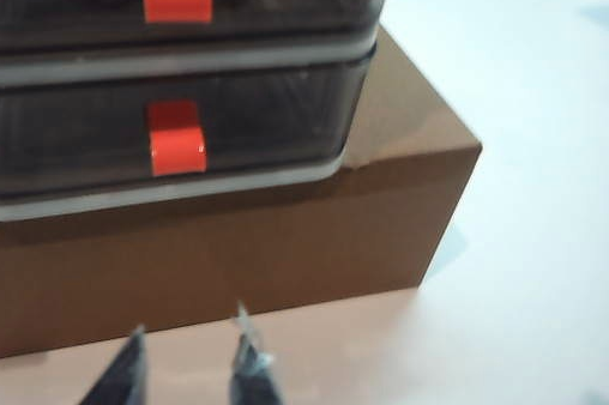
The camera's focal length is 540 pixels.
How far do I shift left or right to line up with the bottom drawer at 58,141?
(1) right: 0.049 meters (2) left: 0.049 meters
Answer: 2
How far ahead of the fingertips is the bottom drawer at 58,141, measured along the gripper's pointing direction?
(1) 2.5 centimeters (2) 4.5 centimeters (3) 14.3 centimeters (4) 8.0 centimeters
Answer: 4
